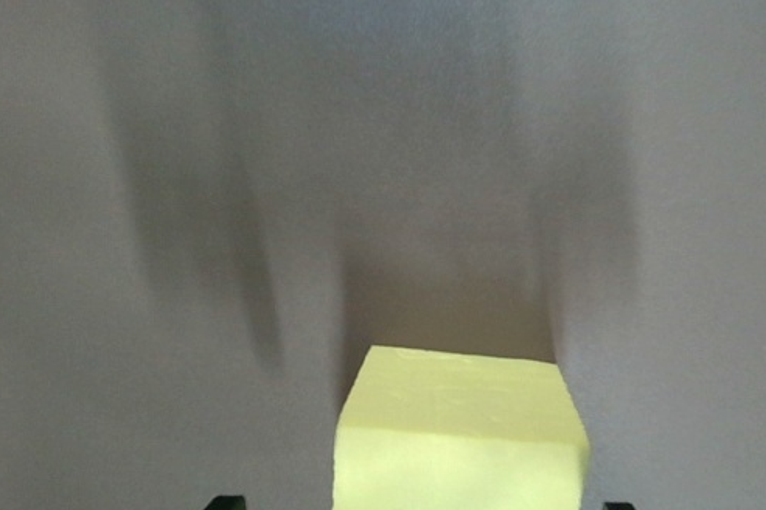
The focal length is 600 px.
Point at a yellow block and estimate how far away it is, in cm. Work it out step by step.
Position in the image: (463, 450)
Opposite edges: (334, 482), (579, 503)
Size in the image = √((579 − 334)² + (503 − 482)²) = 246 px
True size ≈ 6.1 cm
Depth = focal length × true size ÷ size in the image = 600 × 6.1 ÷ 246 = 14.9 cm
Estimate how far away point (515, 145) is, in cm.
18.5
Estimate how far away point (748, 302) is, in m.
0.197
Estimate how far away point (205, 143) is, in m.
0.186
